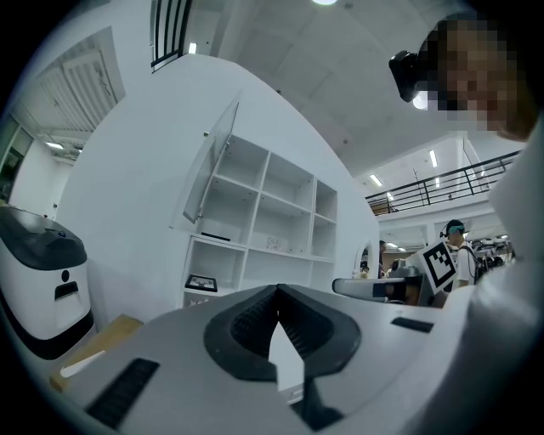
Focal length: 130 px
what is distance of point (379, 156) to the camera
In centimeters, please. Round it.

396 centimeters

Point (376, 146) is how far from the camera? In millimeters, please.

3724 millimeters

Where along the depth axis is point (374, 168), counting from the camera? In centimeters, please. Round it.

439 centimeters

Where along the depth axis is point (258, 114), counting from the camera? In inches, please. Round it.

44 inches

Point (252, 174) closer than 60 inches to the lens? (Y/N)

Y

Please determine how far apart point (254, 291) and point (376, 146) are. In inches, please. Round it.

236 inches

